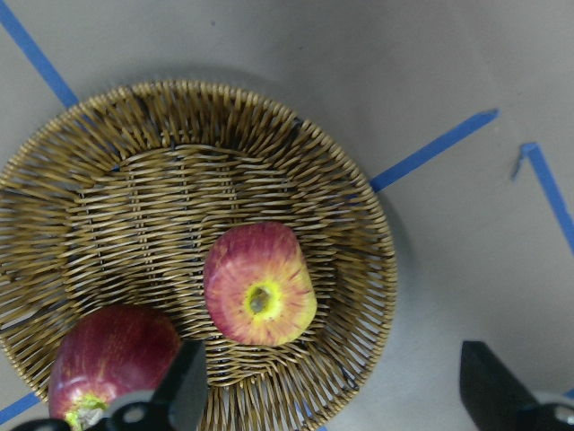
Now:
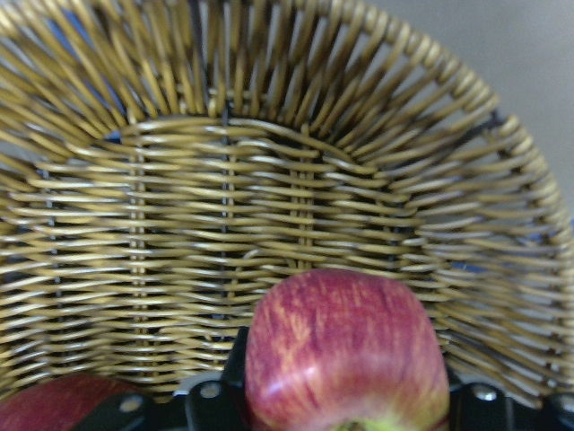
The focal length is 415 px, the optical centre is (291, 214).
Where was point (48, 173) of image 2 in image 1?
[84, 195]
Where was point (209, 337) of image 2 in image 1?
[191, 273]
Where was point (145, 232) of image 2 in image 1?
[143, 217]
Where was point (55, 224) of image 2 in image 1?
[92, 222]
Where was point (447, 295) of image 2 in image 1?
[325, 223]
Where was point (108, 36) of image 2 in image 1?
[102, 120]
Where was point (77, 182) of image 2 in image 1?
[100, 197]
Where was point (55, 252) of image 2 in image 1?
[95, 238]
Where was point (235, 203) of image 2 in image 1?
[189, 192]
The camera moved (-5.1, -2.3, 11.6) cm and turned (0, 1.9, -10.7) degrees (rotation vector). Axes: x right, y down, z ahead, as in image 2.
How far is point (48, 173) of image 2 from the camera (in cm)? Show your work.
In image 1: (84, 195)
Lens distortion: small
Corrected for the turn = (84, 195) rotated by (0, -1.9, 10.7) degrees = (74, 155)
Disparity in x = 74 - 48 = 26 px
Pixels from centre = 74 - 291 = -217 px
Depth = (focal length * move right - pixels from centre * move ahead) / disparity = (415 * (-5.1) - (-217) * 11.6) / 26 = (-2116.5 - (-2517.2)) / 26 = 400.7 / 26 = 15.4 cm
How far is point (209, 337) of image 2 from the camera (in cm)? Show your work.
In image 1: (191, 273)
Lens distortion: small
Corrected for the turn = (191, 273) rotated by (0, -1.9, 10.7) degrees = (167, 252)
Disparity in y = 252 - 337 = -85 px
Pixels from centre = 252 - 214 = 38 px
Depth = (focal length * move down - pixels from centre * move ahead) / disparity = (415 * (-2.3) - 38 * 11.6) / (-85) = (-954.5 - 440.8) / (-85) = -1395.3 / (-85) = 16.4 cm
